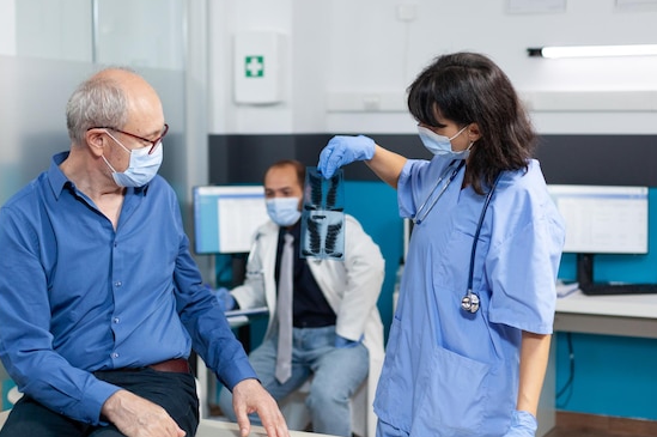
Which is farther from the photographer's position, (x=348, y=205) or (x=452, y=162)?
(x=348, y=205)

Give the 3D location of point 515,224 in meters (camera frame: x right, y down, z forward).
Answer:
(0.38, 0.01, 1.92)

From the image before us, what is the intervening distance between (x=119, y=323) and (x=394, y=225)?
8.32 ft

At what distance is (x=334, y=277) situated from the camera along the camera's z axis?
11.5 feet

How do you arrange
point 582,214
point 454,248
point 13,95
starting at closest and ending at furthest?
point 454,248 < point 13,95 < point 582,214

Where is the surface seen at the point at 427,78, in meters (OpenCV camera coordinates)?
(0.21, -0.29, 1.97)

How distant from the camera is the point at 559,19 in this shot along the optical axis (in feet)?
13.7

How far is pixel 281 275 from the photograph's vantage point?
3508 mm

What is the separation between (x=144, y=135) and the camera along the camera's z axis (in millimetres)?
2042

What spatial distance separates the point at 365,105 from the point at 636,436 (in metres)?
1.92

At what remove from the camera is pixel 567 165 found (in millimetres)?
4117

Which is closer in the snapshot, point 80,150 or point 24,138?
point 80,150

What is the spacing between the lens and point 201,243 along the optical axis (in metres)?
4.07

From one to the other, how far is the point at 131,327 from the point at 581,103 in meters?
2.67

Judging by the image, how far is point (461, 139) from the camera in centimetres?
199

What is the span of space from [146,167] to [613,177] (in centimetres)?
257

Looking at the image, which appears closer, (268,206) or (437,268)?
(437,268)

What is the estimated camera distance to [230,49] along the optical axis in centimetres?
435

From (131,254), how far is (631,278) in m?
2.64

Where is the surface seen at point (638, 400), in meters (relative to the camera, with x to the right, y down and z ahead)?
(1.34, 0.79, 4.09)

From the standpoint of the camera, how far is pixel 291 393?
11.7ft

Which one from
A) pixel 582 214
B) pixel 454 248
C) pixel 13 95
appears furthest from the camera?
pixel 582 214

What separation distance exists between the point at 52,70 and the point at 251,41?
46.8 inches
